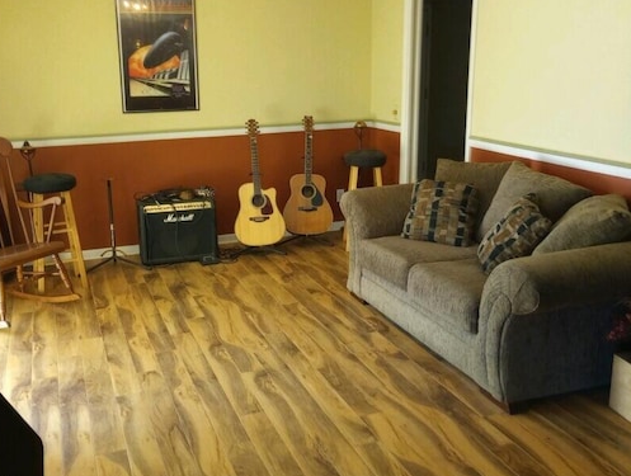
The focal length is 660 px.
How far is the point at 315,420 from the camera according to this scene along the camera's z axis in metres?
2.84

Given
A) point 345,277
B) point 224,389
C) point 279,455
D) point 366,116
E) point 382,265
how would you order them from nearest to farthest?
point 279,455
point 224,389
point 382,265
point 345,277
point 366,116

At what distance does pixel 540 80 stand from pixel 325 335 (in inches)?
75.8

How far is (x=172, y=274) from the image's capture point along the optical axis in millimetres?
4746

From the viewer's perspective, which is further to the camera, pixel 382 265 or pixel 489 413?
pixel 382 265

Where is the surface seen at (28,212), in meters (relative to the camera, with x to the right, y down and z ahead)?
(-2.14, -0.19, 4.83)

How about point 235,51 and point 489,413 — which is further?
point 235,51

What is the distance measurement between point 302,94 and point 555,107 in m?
2.29

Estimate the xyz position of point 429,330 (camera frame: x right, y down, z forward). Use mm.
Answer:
(569, 462, 3355)

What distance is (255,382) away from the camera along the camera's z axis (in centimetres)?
316

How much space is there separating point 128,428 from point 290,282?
6.42 ft

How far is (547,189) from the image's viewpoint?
3427 mm

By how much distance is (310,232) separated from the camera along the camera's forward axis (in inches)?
211

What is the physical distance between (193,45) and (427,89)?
1873 mm

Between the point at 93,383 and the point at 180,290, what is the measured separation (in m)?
1.32

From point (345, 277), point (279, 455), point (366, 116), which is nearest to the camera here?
point (279, 455)

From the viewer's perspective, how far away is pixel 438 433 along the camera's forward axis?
108 inches

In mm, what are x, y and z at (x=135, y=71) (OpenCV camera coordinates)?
(-1362, -1256, 4898)

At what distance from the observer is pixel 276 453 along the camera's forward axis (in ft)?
8.53

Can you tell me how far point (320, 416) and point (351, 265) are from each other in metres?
1.48

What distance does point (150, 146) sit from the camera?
5067mm

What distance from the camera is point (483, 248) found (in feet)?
11.1

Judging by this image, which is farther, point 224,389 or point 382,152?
point 382,152
